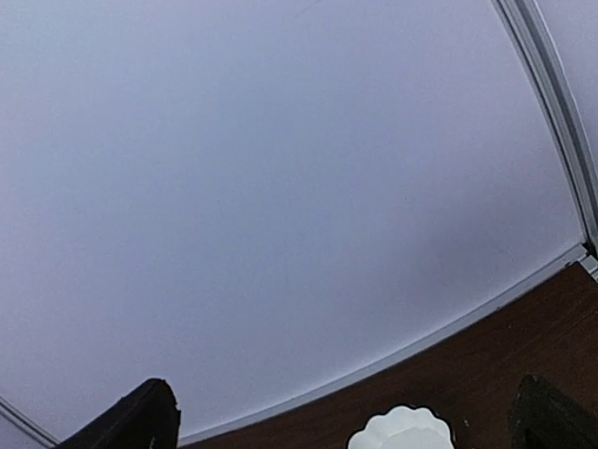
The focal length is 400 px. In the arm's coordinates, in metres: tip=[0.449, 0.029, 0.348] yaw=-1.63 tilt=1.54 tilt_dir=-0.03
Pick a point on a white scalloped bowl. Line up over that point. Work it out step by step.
White scalloped bowl: pixel (403, 442)
Spot straight below the gripper: below the picture
Error right in the picture: about -0.126 m
Error up in the picture: about 0.169 m
Picture right, in the arm's axes = (cos(yaw), sin(yaw)) = (cos(-1.63), sin(-1.63)) = (-0.059, -0.998)
Picture up, in the arm's axes = (-sin(yaw), cos(yaw)) = (0.998, -0.059)
Move = error right * picture right + error up * picture up = -0.126 * (-0.059, -0.998) + 0.169 * (0.998, -0.059) = (0.176, 0.116) m
New position = tip + move = (0.449, 0.029) + (0.176, 0.116) = (0.625, 0.145) m
Distance to move = sqrt(0.176^2 + 0.116^2) = 0.211 m
Lined up already (within 0.02 m)? 0.211 >= 0.02, so no
